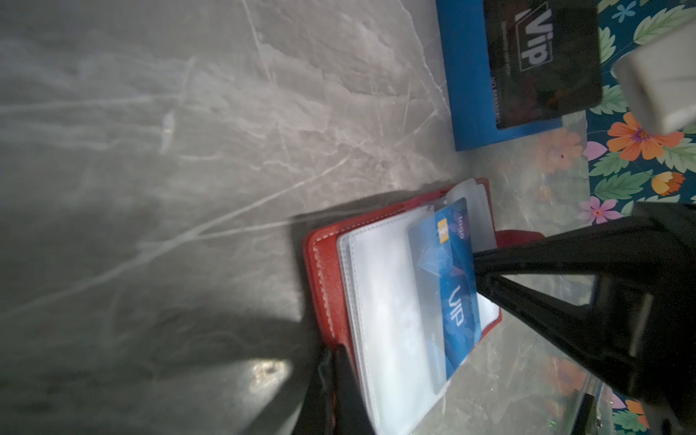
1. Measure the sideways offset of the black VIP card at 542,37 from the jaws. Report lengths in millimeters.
right 115
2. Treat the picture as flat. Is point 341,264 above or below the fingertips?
above
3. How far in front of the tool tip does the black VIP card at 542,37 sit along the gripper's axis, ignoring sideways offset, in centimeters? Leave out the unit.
10.2
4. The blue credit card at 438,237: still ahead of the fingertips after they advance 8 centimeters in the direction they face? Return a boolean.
false
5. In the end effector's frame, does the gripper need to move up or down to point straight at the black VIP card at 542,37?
up
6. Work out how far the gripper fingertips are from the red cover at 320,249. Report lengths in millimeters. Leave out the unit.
41
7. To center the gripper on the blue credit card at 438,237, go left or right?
right
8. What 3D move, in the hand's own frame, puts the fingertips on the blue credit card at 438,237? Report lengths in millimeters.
right 51; up 25; forward 43
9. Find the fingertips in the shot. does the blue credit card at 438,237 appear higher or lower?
higher
